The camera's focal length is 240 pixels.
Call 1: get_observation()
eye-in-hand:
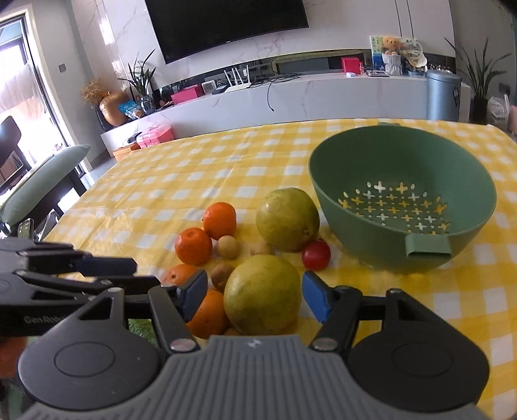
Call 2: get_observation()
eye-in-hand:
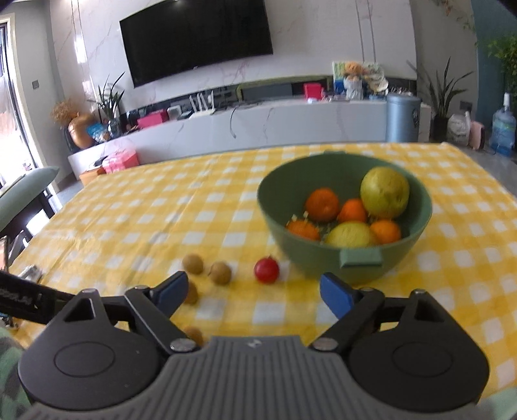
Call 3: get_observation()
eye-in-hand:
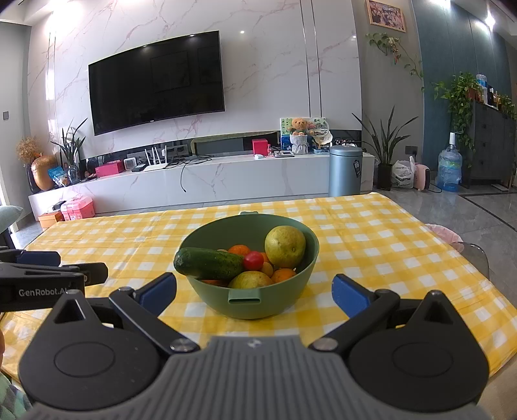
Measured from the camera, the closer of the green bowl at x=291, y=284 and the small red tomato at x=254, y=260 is the green bowl.
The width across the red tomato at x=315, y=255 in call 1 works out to 0.029 metres.
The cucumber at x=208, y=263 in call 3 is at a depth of 0.264 metres.
